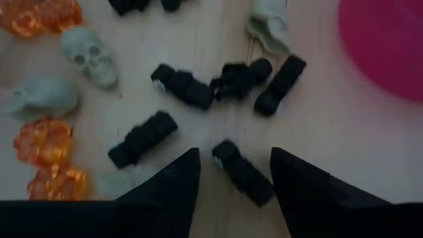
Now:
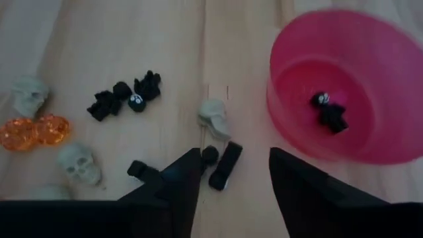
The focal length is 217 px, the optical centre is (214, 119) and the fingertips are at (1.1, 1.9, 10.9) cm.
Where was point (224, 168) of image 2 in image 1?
[280, 85]
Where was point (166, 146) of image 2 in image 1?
[202, 54]
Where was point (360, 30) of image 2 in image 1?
out of view
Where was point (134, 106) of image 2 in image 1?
[166, 2]
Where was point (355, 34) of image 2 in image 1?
out of view
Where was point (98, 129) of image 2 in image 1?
[118, 26]
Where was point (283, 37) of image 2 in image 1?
out of view
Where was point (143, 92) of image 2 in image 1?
out of view
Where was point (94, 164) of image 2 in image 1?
[109, 62]
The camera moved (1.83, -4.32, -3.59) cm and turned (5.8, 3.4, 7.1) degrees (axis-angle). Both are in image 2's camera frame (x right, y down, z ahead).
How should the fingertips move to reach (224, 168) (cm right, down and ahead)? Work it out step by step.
Match in image 1: (280, 85)
Lens distortion: small
Corrected for the turn = (280, 85) rotated by (-5.8, -3.4, -7.1) degrees = (262, 101)
Shift in y = 101 - 168 = -67 px
Pixels from centre = 101 - 119 = -18 px
Depth = (focal length × move down - pixels from centre × move ahead) / shift = (217 × (-4.32) - (-18) × (-3.59)) / (-67) = (-937.44 - 64.62) / (-67) = -1002.06 / (-67) = 15.0 cm
Right of the camera = (x - centre x) × depth / focal length = (224 - 214) × 15.0 / 217 = 0.7 cm
Down from the camera = (y - centre y) × depth / focal length = (168 - 119) × 15.0 / 217 = 3.4 cm
Offset = (right, down, depth) - fingertips = (0.7, 3.4, 15.0) - (1.1, 1.9, 10.9) = (-0.4, 1.5, 4.1) cm
Between the fingers? no
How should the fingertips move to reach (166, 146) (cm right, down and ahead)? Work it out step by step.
Match in image 1: (202, 54)
Lens distortion: small
Corrected for the turn = (202, 54) rotated by (-5.8, -3.4, -7.1) degrees = (183, 80)
Shift in y = 80 - 146 = -66 px
Pixels from centre = 80 - 119 = -39 px
Depth = (focal length × move down - pixels from centre × move ahead) / shift = (217 × (-4.32) - (-39) × (-3.59)) / (-66) = (-937.44 - 140.01) / (-66) = -1077.45 / (-66) = 16.3 cm
Right of the camera = (x - centre x) × depth / focal length = (166 - 214) × 16.3 / 217 = -3.6 cm
Down from the camera = (y - centre y) × depth / focal length = (146 - 119) × 16.3 / 217 = 2.0 cm
Offset = (right, down, depth) - fingertips = (-3.6, 2.0, 16.3) - (1.1, 1.9, 10.9) = (-4.7, 0.1, 5.4) cm
Between the fingers? no
